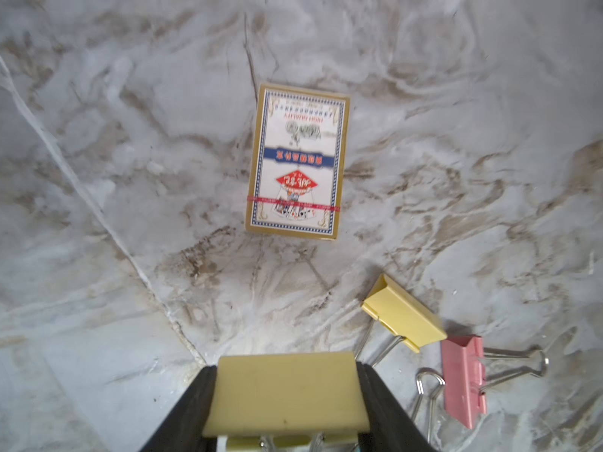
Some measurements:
Looking through the camera, the yellow binder clip @ (x=281, y=391) is about 74 mm away.
Looking at the printed card box @ (x=297, y=161) and the surface at (x=369, y=101), the camera sits closer to the printed card box @ (x=297, y=161).
The camera depth at the surface at (x=553, y=17) is 207 mm.
The real-world distance between the yellow binder clip @ (x=281, y=391) and the printed card box @ (x=297, y=161) is approximately 119 mm.
